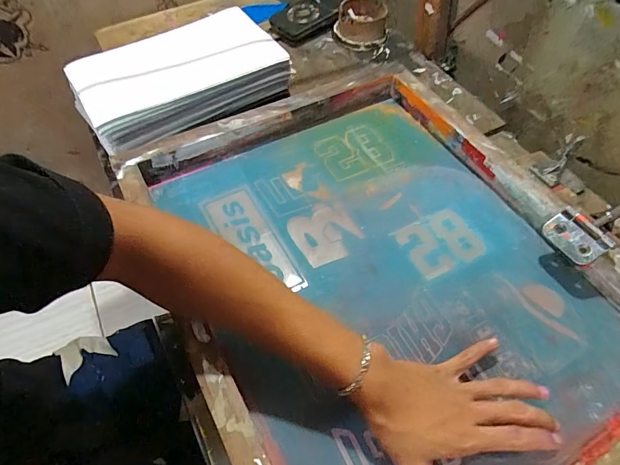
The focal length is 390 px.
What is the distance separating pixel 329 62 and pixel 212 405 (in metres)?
0.599

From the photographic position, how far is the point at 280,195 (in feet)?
1.712

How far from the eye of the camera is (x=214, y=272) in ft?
0.997

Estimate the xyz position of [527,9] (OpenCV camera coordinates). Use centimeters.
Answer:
(30.8, -31.5, 57.5)

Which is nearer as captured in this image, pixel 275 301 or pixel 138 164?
pixel 275 301

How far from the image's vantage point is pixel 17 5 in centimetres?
74.8

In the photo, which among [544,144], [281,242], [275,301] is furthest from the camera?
[544,144]

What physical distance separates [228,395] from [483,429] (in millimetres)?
215

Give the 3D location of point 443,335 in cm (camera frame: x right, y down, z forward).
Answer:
(14.1, 10.9, 41.7)

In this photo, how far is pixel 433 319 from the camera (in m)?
0.426

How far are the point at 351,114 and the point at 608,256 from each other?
383 mm

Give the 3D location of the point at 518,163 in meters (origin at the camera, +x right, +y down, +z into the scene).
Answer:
(0.268, -0.088, 0.517)

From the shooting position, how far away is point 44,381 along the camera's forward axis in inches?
15.84

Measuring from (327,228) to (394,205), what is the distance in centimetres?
9.7

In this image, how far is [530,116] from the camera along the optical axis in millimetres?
630

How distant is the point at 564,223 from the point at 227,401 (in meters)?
0.400

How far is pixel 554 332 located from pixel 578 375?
0.046 meters

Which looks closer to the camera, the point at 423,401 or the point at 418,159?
the point at 423,401

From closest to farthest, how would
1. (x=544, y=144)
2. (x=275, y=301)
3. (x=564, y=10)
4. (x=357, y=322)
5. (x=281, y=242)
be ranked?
(x=275, y=301) → (x=357, y=322) → (x=281, y=242) → (x=564, y=10) → (x=544, y=144)

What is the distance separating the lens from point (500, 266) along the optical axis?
1.528ft

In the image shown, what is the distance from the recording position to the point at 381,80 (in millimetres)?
614

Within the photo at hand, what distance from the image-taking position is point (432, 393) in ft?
1.096

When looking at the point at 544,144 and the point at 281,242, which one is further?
the point at 544,144
